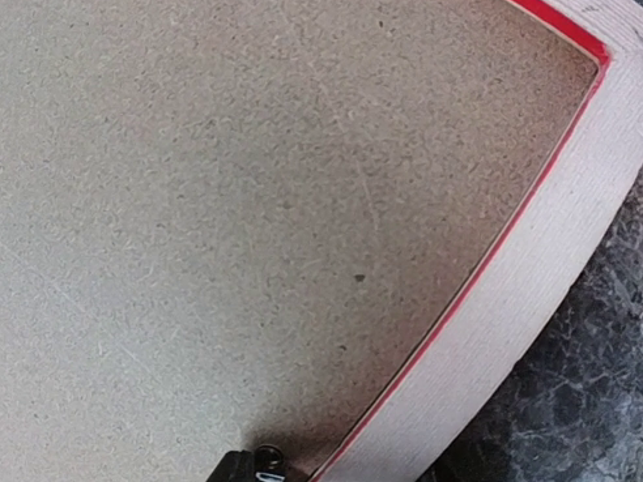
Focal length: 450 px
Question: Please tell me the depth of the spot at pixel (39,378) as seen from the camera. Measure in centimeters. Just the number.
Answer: 11.1

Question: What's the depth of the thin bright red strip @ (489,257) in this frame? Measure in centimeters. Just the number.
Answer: 8.9

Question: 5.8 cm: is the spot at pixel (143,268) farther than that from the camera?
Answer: Yes.

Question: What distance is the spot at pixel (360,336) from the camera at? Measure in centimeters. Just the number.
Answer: 9.5

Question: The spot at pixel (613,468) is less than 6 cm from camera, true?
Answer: No.

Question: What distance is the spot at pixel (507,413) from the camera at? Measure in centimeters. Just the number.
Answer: 9.5

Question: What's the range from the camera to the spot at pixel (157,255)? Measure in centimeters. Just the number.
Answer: 10.3

